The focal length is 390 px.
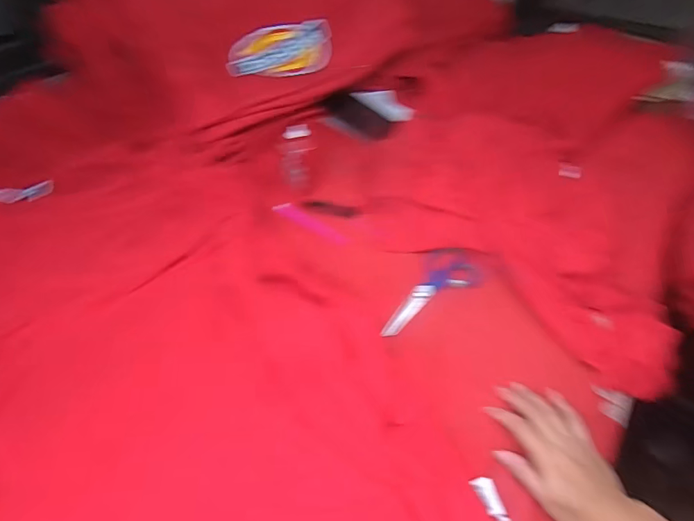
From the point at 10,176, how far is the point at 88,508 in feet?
1.741

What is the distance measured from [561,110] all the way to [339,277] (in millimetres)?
650

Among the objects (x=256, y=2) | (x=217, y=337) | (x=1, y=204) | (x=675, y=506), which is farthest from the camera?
(x=675, y=506)

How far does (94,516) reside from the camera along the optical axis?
1.186ft

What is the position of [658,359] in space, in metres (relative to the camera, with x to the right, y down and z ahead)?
(0.381, 0.121, 0.477)

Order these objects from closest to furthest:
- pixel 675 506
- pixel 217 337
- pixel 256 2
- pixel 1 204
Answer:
pixel 217 337
pixel 1 204
pixel 256 2
pixel 675 506

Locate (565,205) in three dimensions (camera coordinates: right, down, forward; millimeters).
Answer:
(348, -87, 620)

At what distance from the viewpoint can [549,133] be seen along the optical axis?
0.788 metres

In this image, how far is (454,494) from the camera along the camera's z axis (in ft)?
1.243

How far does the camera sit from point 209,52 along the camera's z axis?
689 mm

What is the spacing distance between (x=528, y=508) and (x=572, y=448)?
77 mm

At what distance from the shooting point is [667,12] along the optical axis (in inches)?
51.24

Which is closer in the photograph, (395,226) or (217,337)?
(217,337)

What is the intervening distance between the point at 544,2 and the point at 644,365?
1045 mm

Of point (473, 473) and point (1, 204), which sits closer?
point (473, 473)

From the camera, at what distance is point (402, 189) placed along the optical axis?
617 millimetres

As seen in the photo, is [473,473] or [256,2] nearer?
[473,473]

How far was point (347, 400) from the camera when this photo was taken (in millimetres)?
410

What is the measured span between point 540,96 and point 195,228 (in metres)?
0.775

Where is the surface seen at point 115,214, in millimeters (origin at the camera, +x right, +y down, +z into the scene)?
(-349, -69, 588)

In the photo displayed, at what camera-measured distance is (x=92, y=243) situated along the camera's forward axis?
55.3 centimetres

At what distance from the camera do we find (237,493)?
37.3 cm

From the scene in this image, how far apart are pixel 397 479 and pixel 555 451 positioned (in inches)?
6.75
